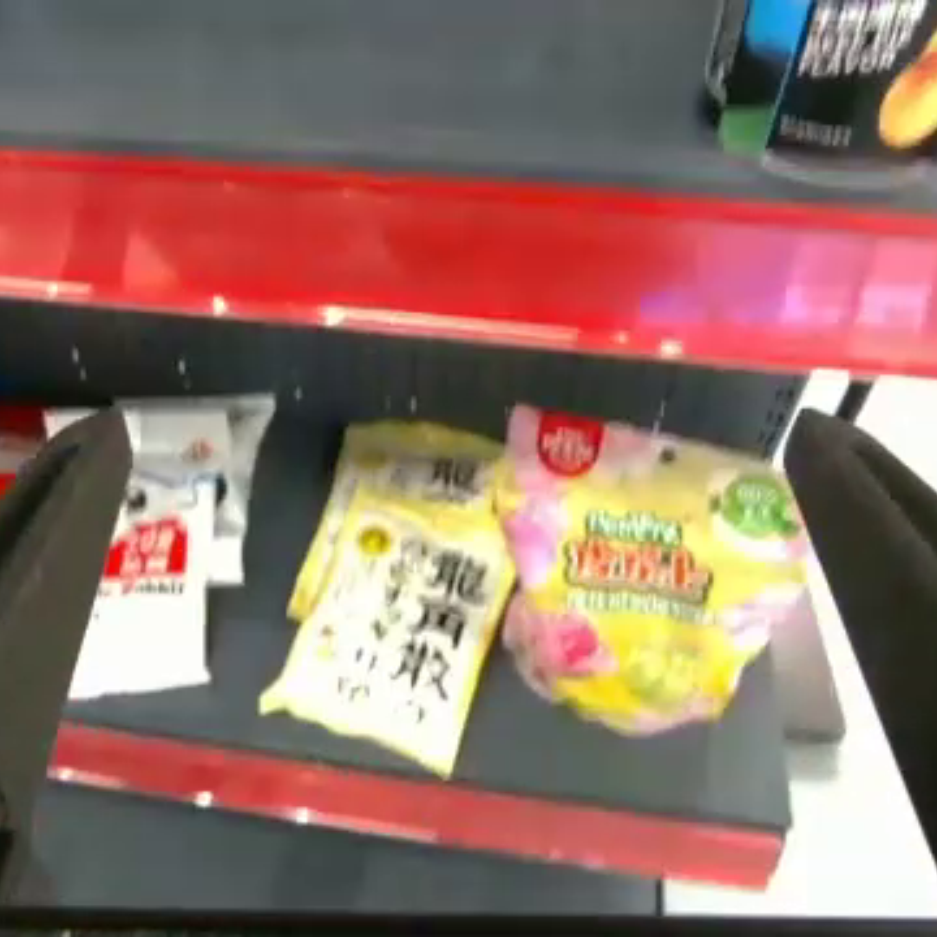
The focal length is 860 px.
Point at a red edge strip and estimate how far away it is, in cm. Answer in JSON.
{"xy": [324, 795], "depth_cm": 56.9}
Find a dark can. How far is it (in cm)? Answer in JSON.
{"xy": [844, 76], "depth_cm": 18.7}
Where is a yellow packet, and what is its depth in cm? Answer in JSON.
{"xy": [394, 638], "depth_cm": 58.3}
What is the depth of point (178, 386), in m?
0.748
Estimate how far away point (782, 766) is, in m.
0.554
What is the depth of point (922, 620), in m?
0.092
